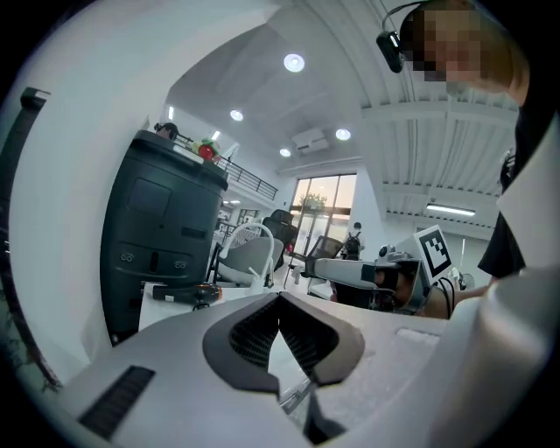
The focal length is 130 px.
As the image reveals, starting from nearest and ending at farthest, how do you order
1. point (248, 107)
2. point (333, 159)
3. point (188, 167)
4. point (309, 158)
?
point (188, 167) → point (248, 107) → point (333, 159) → point (309, 158)

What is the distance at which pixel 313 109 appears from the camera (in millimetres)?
3564

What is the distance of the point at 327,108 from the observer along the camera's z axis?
3.341 metres

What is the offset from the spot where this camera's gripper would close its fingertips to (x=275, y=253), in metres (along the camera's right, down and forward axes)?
(-0.042, 0.158, 0.844)

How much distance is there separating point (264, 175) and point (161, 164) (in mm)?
6791

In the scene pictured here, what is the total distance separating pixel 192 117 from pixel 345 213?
7.574m

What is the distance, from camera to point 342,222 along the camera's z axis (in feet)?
16.779

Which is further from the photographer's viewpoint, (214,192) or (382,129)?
(382,129)

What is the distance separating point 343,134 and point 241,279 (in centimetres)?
549.7

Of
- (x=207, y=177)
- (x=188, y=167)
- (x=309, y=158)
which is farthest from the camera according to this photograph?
(x=309, y=158)

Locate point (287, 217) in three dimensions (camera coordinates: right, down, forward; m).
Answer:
(0.105, -0.098, 1.821)

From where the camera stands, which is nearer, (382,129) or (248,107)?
(382,129)

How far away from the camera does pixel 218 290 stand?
1.460ft

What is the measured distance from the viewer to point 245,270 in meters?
0.829

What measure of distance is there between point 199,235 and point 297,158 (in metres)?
6.911

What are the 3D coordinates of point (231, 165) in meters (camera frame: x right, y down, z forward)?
(-2.267, -2.761, 5.720)

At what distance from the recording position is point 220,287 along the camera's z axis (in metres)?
0.465

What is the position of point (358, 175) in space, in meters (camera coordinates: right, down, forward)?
(3.153, -1.979, 4.700)

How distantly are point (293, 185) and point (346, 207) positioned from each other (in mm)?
3132

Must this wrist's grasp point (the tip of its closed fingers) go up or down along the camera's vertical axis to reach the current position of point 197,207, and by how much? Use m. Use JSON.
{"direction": "up", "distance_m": 0.131}

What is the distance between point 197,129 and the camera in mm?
4404

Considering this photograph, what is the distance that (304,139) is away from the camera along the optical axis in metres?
4.879

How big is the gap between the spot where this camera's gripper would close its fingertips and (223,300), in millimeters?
527

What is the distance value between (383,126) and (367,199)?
351.8 centimetres

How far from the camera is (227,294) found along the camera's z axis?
0.542 metres

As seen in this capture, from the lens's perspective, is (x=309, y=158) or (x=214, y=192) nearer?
(x=214, y=192)

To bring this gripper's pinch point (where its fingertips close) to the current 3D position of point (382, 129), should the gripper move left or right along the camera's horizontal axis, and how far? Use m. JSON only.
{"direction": "right", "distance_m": 1.447}
